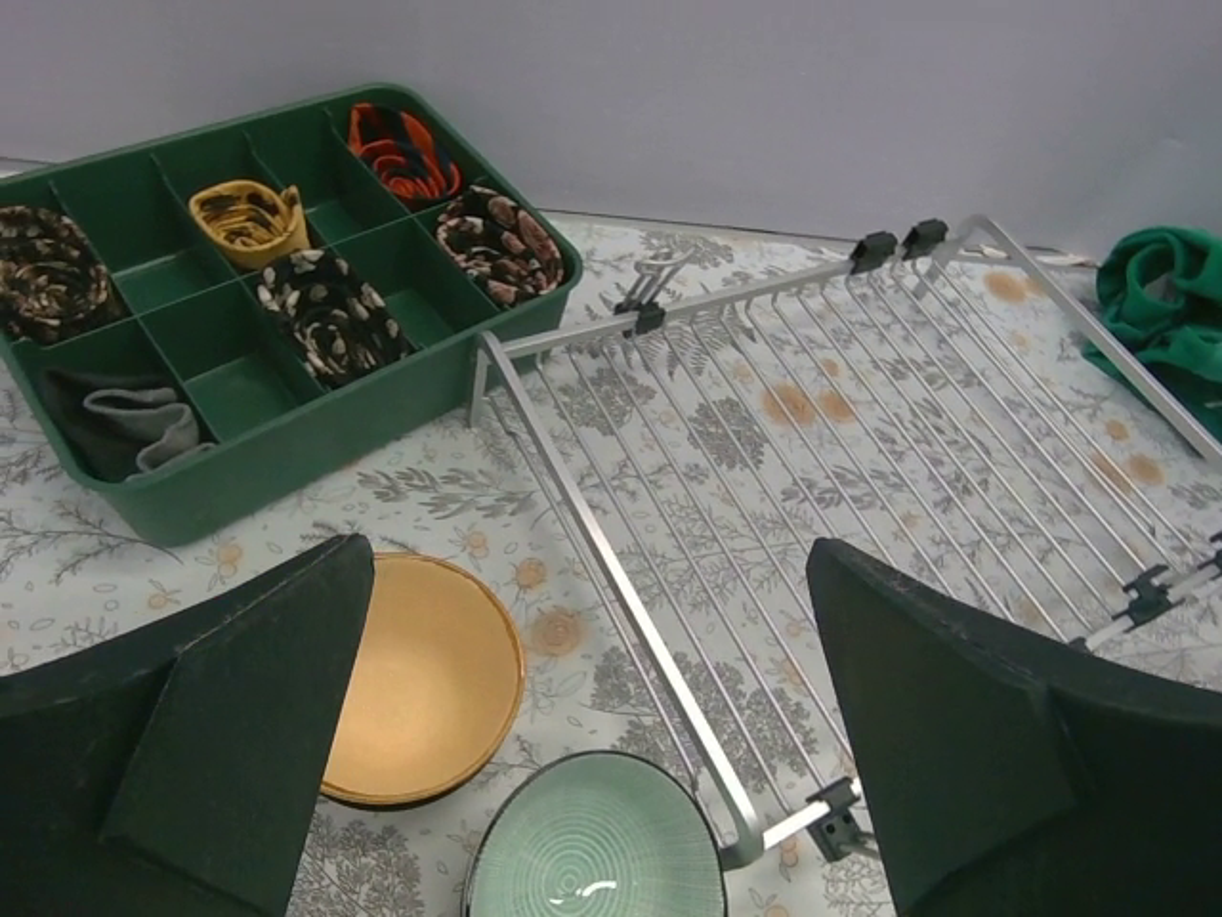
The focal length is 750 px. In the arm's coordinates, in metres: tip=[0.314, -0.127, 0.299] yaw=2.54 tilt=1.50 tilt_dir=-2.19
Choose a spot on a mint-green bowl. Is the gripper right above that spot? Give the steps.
Mint-green bowl: pixel (600, 835)
Where the gripper would land: (476, 817)
Gap right in the image ≈ 0.050 m
Gap up in the image ≈ -0.017 m
Image right, in the arm's axes = (cos(yaw), sin(yaw)) = (cos(2.54), sin(2.54)) = (-0.824, 0.566)
Image up, in the arm's axes = (-sin(yaw), cos(yaw)) = (-0.566, -0.824)
Move = gap right * image right + gap up * image up = 0.050 * (-0.824, 0.566) + (-0.017) * (-0.566, -0.824) = (-0.032, 0.042) m
New position = tip + move = (0.314, -0.127) + (-0.032, 0.042) = (0.282, -0.085) m
Length of the move = sqrt((-0.032)^2 + 0.042^2) = 0.053 m
Lined up (within 0.02 m)? 0.053 >= 0.02, so no
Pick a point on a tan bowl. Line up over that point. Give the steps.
Tan bowl: pixel (440, 673)
Where the gripper would land: (476, 817)
Gap right in the image ≈ -0.026 m
Gap up in the image ≈ 0.059 m
Image right, in the arm's axes = (cos(yaw), sin(yaw)) = (cos(2.54), sin(2.54)) = (-0.824, 0.566)
Image up, in the arm's axes = (-sin(yaw), cos(yaw)) = (-0.566, -0.824)
Move = gap right * image right + gap up * image up = -0.026 * (-0.824, 0.566) + 0.059 * (-0.566, -0.824) = (-0.012, -0.063) m
New position = tip + move = (0.314, -0.127) + (-0.012, -0.063) = (0.302, -0.190) m
Length of the move = sqrt((-0.012)^2 + (-0.063)^2) = 0.064 m
Lined up to begin with (within 0.02 m)? 0.064 >= 0.02, so no
